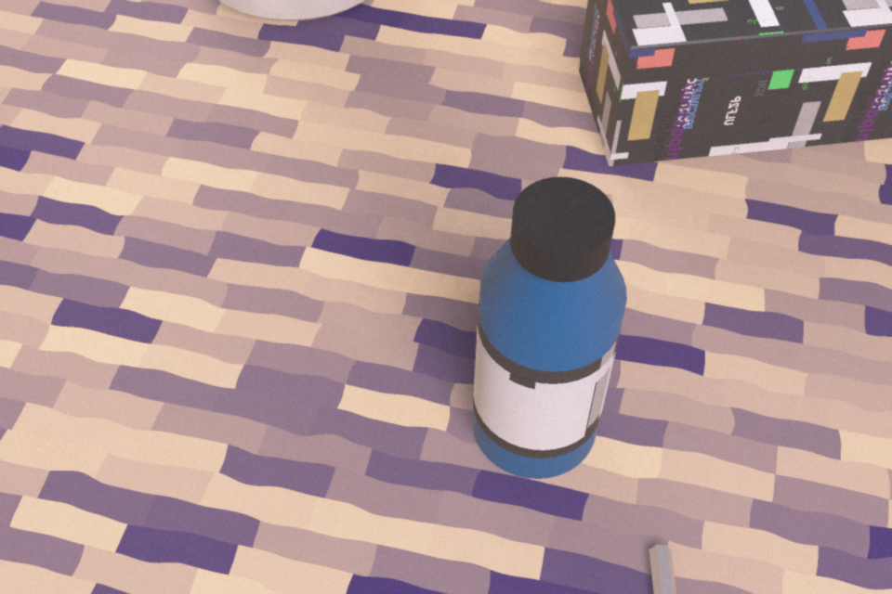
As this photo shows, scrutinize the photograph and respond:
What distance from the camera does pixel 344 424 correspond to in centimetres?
42.7

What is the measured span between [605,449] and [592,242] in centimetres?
11.9

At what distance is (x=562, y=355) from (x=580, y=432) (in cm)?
5.4

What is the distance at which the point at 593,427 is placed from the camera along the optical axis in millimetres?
403

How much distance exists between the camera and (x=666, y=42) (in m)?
0.456

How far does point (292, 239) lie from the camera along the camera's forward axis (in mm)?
481

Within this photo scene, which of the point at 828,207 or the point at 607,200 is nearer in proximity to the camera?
the point at 607,200

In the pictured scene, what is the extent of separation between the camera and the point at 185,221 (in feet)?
1.595

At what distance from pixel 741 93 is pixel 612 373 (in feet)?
0.446

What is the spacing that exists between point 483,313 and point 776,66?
195 millimetres

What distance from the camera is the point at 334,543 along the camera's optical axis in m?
0.399

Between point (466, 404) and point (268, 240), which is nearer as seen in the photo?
point (466, 404)

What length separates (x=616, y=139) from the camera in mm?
495

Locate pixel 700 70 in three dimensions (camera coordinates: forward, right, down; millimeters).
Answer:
(469, 103, -92)

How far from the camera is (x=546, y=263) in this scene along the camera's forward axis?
33.0cm

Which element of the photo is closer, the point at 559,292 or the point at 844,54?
the point at 559,292

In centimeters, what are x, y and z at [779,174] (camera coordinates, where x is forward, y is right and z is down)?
(50.7, 14.7, -5.4)

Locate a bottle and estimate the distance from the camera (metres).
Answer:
(547,330), 0.346 metres
